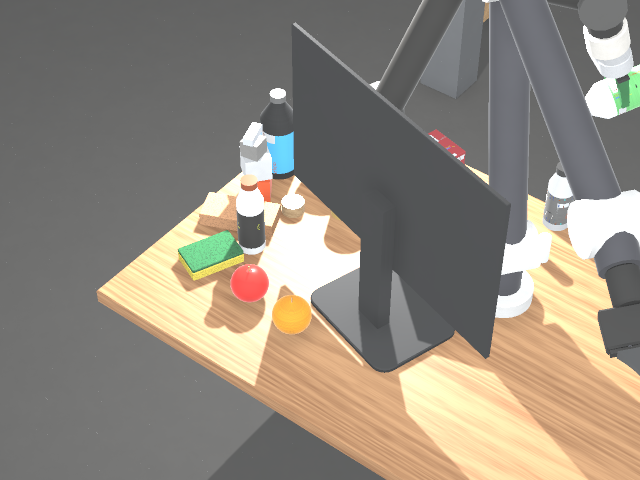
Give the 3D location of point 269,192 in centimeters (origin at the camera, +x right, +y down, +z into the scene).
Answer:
(-9.4, -8.9, 242.1)

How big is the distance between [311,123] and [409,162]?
10.74 inches

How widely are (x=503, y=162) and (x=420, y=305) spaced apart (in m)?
0.315

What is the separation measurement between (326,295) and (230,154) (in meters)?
1.456

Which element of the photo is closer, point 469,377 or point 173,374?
point 469,377

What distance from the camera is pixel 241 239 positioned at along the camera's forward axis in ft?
7.618

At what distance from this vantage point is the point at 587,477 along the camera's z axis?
1.995m

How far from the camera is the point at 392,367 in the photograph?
2.139 m

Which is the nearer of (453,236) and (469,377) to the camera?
(453,236)

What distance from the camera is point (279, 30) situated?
4.072 meters

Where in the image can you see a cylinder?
(545, 245)

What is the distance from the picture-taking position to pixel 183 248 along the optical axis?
2.313 m

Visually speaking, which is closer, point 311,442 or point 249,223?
point 249,223

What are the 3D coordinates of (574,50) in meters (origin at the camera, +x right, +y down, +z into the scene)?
(0.785, -0.584, 3.999)

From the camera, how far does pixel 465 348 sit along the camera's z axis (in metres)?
2.181

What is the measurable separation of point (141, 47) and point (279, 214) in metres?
1.764

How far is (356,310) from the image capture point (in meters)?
2.229

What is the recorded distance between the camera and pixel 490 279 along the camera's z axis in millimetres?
1876
